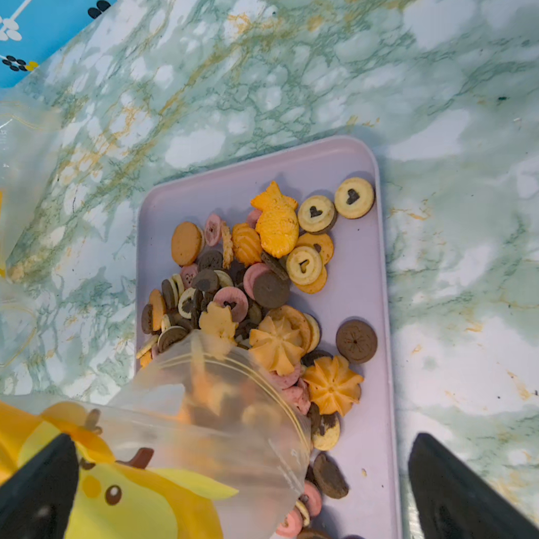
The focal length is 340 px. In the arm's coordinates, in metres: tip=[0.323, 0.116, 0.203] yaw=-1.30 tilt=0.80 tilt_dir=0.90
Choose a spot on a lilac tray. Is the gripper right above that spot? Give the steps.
Lilac tray: pixel (308, 169)
Where the gripper would land: (370, 368)
Error right in the picture ≈ -0.041 m
Error up in the picture ≈ 0.154 m
Picture right, in the arm's axes = (cos(yaw), sin(yaw)) = (cos(-1.30), sin(-1.30)) = (0.267, -0.964)
Picture up, in the arm's axes = (-sin(yaw), cos(yaw)) = (0.964, 0.267)
Move = error right * picture right + error up * picture up = -0.041 * (0.267, -0.964) + 0.154 * (0.964, 0.267) = (0.138, 0.081) m
Goal = tip + move = (0.323, 0.116) + (0.138, 0.081) = (0.461, 0.197) m
Distance to move = sqrt(0.138^2 + 0.081^2) = 0.160 m
Lined up (within 0.02 m)? 0.160 >= 0.02, so no
